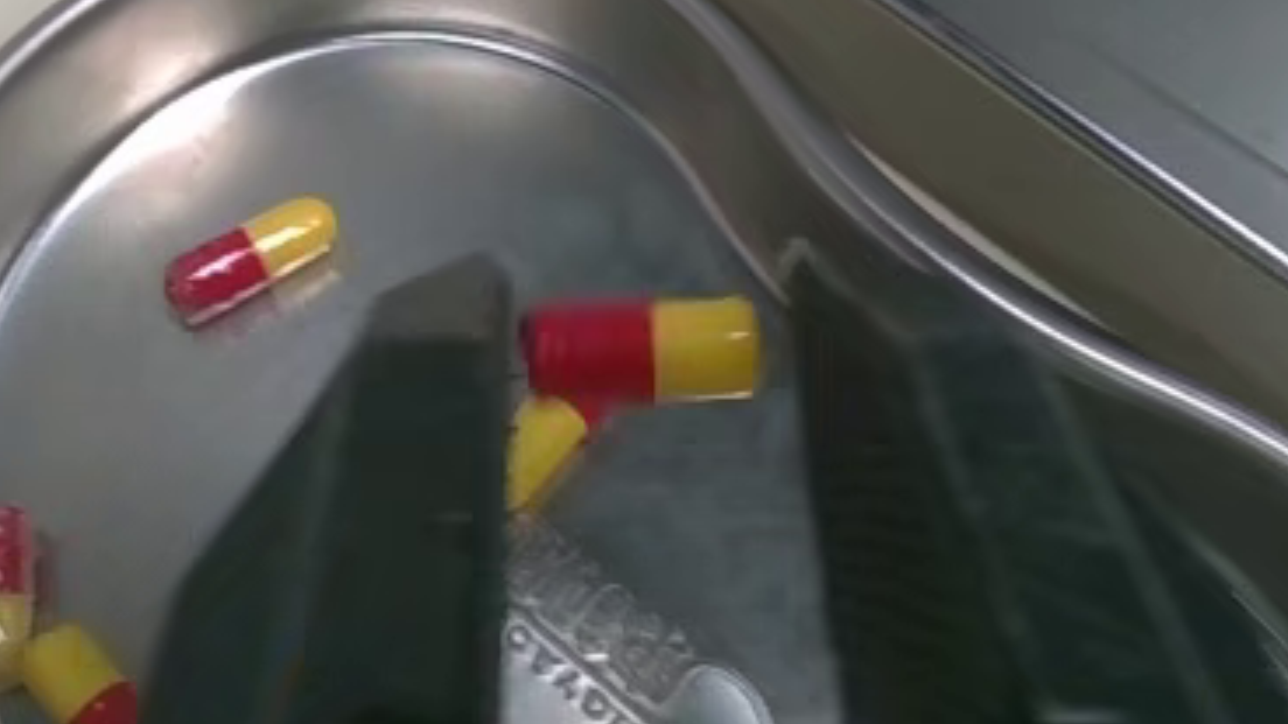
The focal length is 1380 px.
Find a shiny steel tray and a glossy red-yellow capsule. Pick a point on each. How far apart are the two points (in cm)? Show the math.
Shiny steel tray: pixel (463, 68), depth ≈ 17.1 cm
Glossy red-yellow capsule: pixel (215, 278), depth ≈ 15.4 cm
Offset across the image ≈ 3.7 cm
Depth offset = 17.1 − 15.4 = 1.7 cm
Distance = √(offset across the image² + depth offset²) = √(3.7² + 1.7²) = 4.1 cm
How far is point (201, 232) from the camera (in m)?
0.16
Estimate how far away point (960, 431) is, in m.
0.07
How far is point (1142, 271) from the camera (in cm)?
15.0
